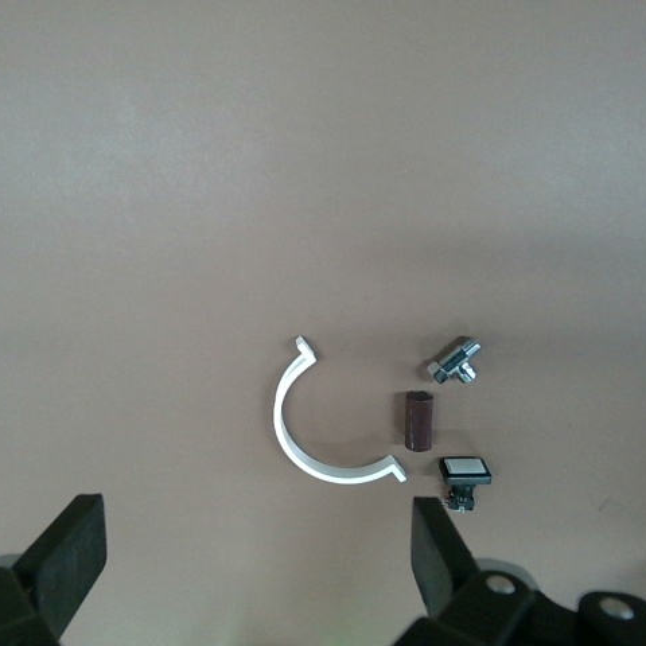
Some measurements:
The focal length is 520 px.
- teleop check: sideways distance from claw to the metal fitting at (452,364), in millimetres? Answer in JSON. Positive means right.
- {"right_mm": 180}
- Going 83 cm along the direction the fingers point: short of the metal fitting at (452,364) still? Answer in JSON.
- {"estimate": false}
